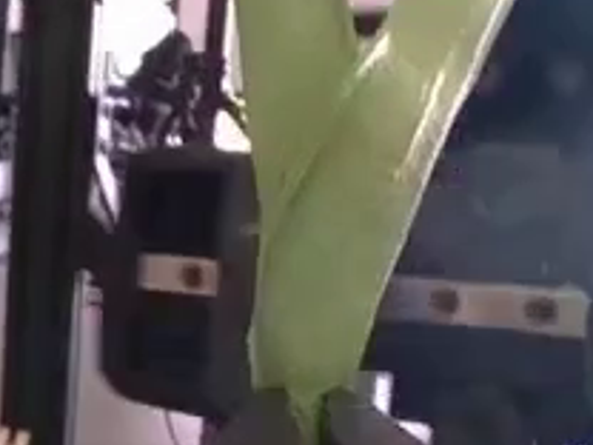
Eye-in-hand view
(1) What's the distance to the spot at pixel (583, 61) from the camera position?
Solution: Close to 20.5 centimetres.
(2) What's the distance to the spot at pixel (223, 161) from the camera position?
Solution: Close to 20.4 centimetres.
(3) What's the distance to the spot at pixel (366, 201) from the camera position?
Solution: Close to 11.7 centimetres.
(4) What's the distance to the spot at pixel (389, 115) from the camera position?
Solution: Close to 12.2 centimetres.
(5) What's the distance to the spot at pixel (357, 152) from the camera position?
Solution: Close to 11.9 centimetres.
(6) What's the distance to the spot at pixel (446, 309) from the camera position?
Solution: Close to 19.4 centimetres.
